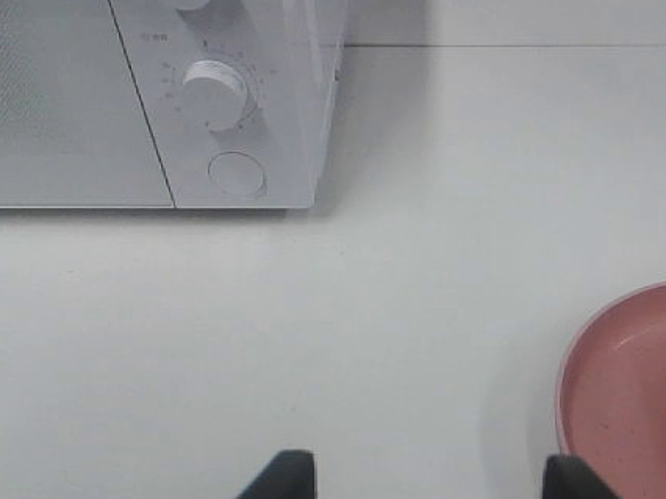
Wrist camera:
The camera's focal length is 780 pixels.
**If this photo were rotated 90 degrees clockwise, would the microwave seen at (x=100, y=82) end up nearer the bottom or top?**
Top.

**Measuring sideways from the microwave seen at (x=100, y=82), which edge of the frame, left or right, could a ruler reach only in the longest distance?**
Right.

